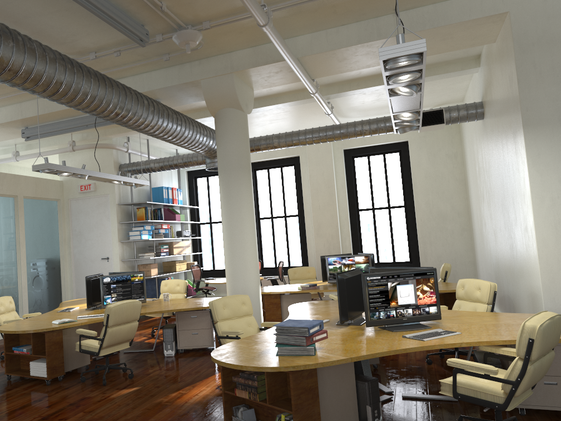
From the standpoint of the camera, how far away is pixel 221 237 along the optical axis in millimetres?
20339

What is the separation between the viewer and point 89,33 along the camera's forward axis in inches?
233

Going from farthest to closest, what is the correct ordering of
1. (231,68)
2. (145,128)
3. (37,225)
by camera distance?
1. (37,225)
2. (231,68)
3. (145,128)

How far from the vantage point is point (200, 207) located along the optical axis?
66.6 ft

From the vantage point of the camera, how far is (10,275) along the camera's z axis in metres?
9.72

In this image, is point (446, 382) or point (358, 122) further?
point (358, 122)

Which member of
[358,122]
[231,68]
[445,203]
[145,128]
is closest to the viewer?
[145,128]

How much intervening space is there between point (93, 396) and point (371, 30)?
571 centimetres

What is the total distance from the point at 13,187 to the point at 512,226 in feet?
30.4

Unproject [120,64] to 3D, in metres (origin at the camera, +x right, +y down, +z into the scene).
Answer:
(-2.36, -2.19, 7.05)

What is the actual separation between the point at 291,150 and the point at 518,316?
919 centimetres

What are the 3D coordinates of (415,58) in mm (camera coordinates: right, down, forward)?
(920, -1064, 3703)

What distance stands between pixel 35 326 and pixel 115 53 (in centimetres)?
385

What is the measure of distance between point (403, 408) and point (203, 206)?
1605 cm

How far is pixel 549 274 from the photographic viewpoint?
20.3ft

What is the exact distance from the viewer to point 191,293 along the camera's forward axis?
44.7ft

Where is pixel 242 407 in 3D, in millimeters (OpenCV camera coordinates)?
(-338, 1737, 4353)

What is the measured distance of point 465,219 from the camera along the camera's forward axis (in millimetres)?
12987

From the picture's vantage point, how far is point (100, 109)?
557cm

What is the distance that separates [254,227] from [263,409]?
3519 millimetres

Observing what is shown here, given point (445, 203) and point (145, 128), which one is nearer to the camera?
point (145, 128)

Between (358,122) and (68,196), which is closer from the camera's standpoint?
(358,122)

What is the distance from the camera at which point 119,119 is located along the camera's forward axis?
604 cm
